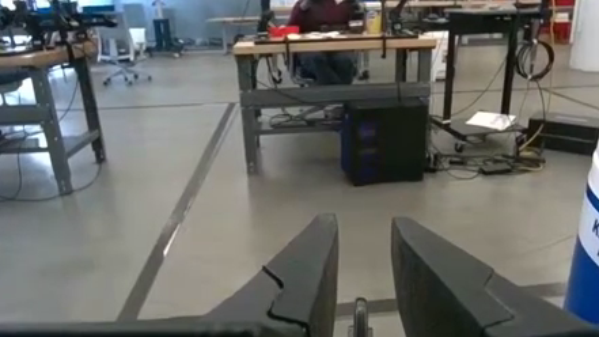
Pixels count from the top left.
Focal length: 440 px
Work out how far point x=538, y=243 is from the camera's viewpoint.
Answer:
Around 169.2 centimeters
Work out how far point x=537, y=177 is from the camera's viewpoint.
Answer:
Around 216.2 centimeters
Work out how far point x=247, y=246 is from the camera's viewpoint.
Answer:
Around 181.5 centimeters
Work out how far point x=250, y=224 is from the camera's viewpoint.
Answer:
Around 196.7 centimeters
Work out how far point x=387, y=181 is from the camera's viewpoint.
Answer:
Around 225.5 centimeters
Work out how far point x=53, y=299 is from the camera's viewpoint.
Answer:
Around 161.2 centimeters
